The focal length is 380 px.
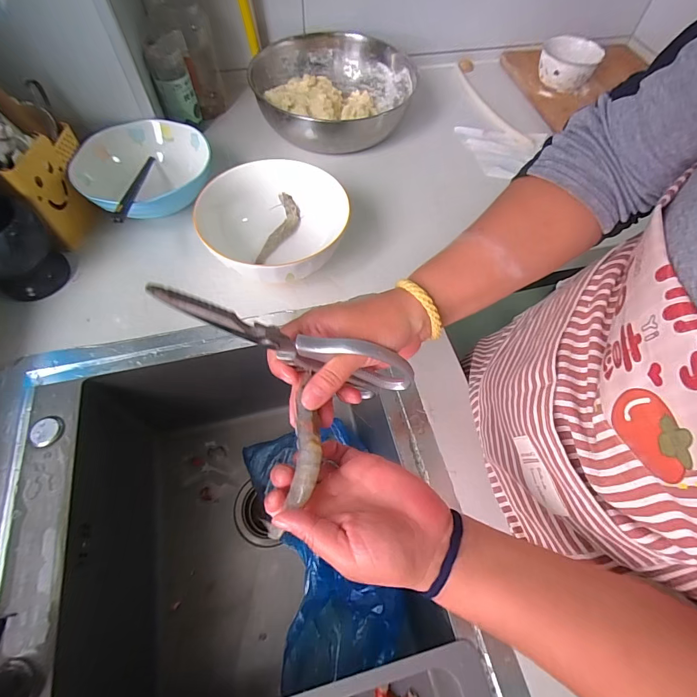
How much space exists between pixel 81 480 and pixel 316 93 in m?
0.760

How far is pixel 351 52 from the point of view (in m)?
0.789

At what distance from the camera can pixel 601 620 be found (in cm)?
22.5

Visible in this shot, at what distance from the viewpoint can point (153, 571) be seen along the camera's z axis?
0.543 m

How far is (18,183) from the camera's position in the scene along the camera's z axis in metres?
0.491

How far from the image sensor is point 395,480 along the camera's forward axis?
278mm

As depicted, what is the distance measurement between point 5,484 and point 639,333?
1.943 feet

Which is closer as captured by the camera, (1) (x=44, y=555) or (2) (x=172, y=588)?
(1) (x=44, y=555)

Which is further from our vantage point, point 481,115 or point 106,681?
point 481,115

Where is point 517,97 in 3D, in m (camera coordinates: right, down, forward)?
(0.372, -0.550, 0.842)

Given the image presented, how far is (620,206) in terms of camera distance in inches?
11.71

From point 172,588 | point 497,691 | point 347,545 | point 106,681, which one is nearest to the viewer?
point 347,545

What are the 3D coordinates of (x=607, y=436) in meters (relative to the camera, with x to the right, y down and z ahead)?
(0.156, 0.053, 0.231)

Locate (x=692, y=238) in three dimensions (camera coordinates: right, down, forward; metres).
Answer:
(0.163, -0.052, 0.182)

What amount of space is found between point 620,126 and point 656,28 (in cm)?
106.6

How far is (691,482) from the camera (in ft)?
0.602

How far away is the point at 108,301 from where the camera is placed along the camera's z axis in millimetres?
539

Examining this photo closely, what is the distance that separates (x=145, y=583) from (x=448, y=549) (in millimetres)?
487

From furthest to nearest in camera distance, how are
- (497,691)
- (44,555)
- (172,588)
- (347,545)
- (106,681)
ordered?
(172,588)
(106,681)
(44,555)
(497,691)
(347,545)

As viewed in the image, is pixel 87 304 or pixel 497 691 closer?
pixel 497 691

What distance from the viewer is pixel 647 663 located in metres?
0.209

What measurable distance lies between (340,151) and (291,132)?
9.2 cm

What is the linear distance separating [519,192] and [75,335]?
554 millimetres
